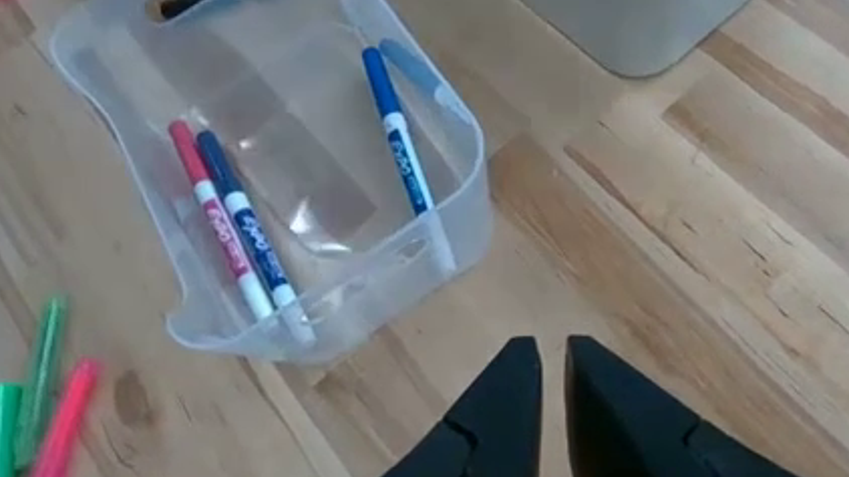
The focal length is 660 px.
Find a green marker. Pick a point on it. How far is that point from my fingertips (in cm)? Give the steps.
Where the fingertips would meet: at (559, 361), depth ~ 10.9 cm
Green marker: at (43, 367), depth ~ 32.6 cm
Forward = object depth - fingertip depth = 32.6 - 10.9 = 21.7 cm
Right of the fingertips ~ -23.9 cm
Down from the fingertips ~ 4.1 cm
Distance = sqrt(forward**2 + right**2 + down**2) = sqrt(21.7**2 + (-23.9)**2 + 4.1**2) = 32.5 cm
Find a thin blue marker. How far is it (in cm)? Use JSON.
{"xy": [226, 180], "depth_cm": 34.0}
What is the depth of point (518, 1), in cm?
36.6
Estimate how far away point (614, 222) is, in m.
0.311
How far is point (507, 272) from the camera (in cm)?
31.1
